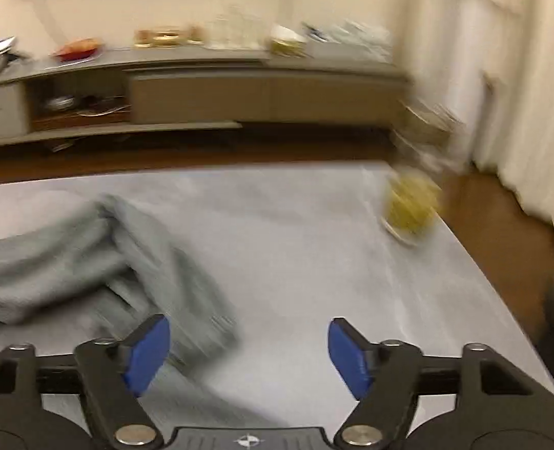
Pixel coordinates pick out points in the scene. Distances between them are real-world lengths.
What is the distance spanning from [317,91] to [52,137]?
112.6cm

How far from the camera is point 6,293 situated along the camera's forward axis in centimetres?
30.6

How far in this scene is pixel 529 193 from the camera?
140.8 cm

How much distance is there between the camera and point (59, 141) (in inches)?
60.49

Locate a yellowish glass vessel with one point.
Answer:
(412, 208)

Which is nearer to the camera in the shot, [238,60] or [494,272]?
[494,272]

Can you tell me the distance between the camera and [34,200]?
488 mm

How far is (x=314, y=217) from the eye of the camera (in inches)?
19.68

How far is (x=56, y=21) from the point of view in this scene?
4.521ft

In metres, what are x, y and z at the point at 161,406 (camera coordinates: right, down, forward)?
(-0.090, 0.143, 0.266)

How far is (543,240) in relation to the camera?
132.3cm

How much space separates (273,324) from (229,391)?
0.08 m

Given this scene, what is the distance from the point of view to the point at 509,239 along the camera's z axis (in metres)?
1.30

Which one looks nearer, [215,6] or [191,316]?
[191,316]

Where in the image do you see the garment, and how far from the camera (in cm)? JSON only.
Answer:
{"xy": [48, 269], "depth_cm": 33.5}

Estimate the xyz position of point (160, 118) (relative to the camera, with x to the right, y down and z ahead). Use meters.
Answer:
(-0.462, -0.427, 1.431)

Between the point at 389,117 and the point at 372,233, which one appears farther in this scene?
the point at 389,117

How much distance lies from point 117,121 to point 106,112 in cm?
6.3

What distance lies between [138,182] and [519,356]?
0.55 m
